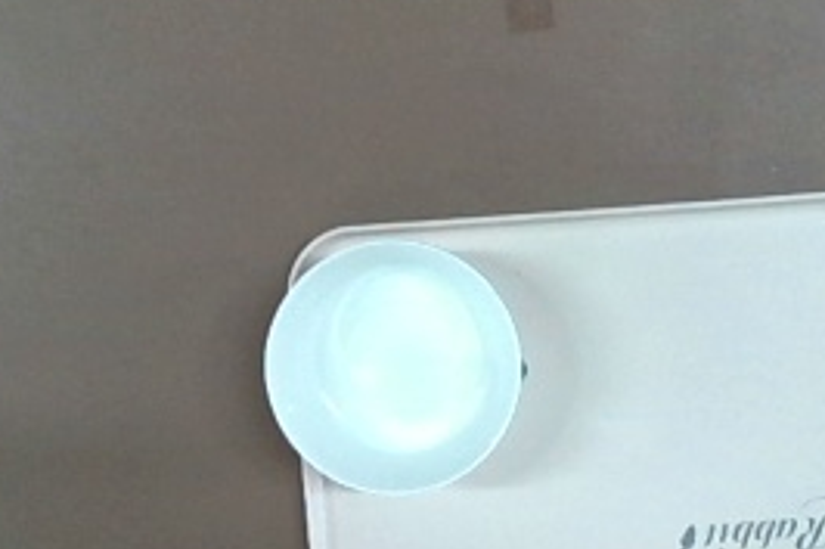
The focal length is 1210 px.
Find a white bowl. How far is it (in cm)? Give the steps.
Position in the image: (392, 355)
Edges: (265, 367), (519, 367)
Size in pixels = 519 - 265 = 254 px
Physical size ≈ 12.0 cm
Depth = focal length * physical size / size in pixels = 1210 * 12.0 / 254 = 57.2 cm
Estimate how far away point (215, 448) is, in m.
0.616
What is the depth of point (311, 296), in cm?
57.0
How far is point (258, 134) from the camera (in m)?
0.604
